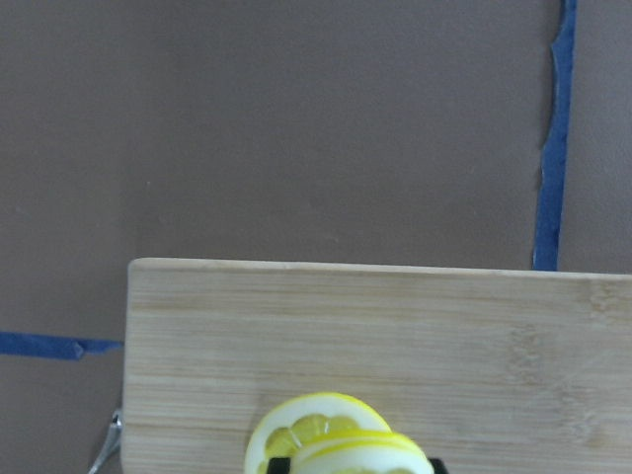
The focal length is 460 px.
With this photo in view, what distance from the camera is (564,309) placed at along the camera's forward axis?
0.571 ft

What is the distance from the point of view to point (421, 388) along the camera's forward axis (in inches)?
6.95

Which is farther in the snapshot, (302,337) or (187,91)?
(187,91)

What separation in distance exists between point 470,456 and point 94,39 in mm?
237

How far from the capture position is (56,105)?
0.673 ft

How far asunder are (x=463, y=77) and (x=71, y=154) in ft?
0.576

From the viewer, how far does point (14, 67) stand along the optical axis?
8.12 inches

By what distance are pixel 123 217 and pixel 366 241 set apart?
0.108m

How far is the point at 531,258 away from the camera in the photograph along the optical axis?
192 mm

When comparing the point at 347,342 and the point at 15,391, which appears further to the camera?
the point at 15,391

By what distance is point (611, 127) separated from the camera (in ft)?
0.625

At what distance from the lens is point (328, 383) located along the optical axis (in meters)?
0.178

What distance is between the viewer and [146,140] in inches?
7.98

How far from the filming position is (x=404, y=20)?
19.6cm

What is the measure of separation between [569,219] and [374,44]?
0.111 m

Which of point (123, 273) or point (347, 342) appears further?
point (123, 273)

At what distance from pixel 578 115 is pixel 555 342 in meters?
0.095

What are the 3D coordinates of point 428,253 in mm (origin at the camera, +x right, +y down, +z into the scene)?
(47, 8, 195)

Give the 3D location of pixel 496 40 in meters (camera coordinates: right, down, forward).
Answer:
(0.076, -0.083, 0.194)

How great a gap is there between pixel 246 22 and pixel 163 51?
0.128 feet

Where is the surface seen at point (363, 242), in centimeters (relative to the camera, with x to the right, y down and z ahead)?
(2.0, 0.3, 19.7)
